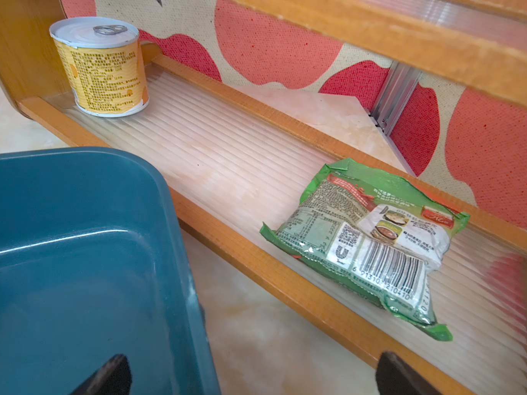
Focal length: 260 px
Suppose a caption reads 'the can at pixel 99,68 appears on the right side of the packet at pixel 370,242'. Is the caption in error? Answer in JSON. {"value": "yes"}
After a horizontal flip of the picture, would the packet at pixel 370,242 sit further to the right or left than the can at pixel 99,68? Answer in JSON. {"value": "left"}
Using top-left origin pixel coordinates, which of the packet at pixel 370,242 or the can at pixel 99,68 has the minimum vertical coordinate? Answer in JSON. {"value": "the can"}
